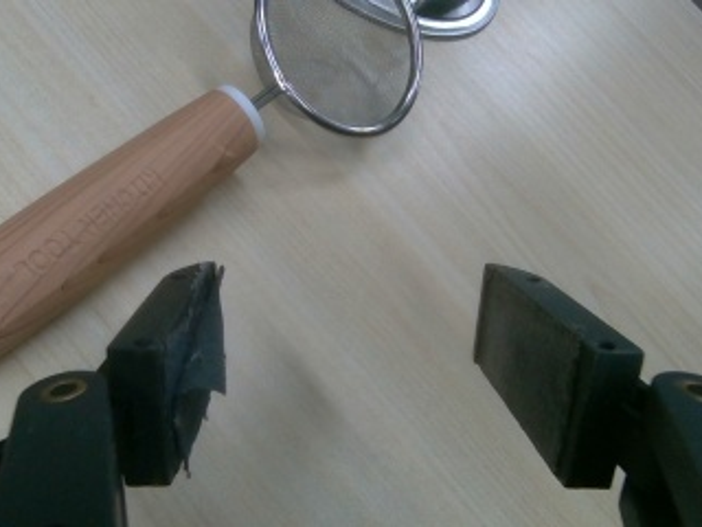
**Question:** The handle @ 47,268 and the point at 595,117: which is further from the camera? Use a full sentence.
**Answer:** Of the handle @ 47,268 and the point at 595,117, the one farther from the camera is the point at 595,117.

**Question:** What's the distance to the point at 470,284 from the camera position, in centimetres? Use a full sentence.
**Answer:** The distance between the lens and the point at 470,284 is 19.4 centimetres.

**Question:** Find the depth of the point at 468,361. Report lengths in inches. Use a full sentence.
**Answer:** The range from the camera to the point at 468,361 is 7.1 inches.

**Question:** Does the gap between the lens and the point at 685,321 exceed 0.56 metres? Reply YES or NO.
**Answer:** NO

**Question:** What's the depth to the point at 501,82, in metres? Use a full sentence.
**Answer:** The camera is separated from the point at 501,82 by 0.254 metres.

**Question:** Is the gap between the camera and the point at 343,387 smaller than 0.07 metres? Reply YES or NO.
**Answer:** NO

